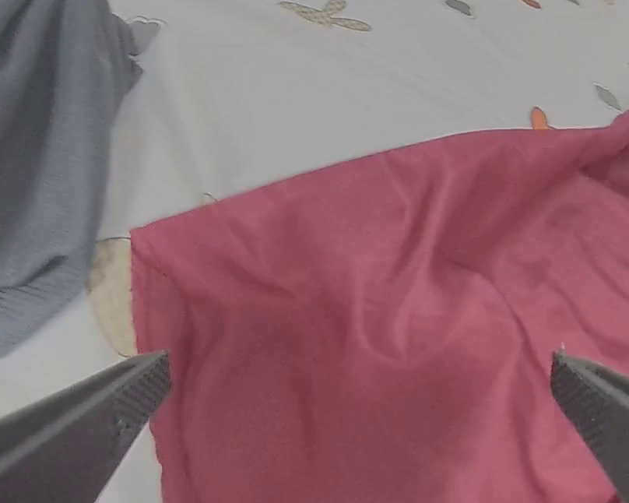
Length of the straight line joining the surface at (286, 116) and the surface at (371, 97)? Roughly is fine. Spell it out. Sixty-eight millimetres.
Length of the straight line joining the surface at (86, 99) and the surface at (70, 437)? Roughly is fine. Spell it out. One hundred forty-one millimetres.
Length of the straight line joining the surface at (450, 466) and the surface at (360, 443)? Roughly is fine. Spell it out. Forty millimetres.
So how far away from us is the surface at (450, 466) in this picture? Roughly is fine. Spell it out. One hundred fifty-nine millimetres.
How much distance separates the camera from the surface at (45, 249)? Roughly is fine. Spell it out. One hundred fifty-three millimetres.
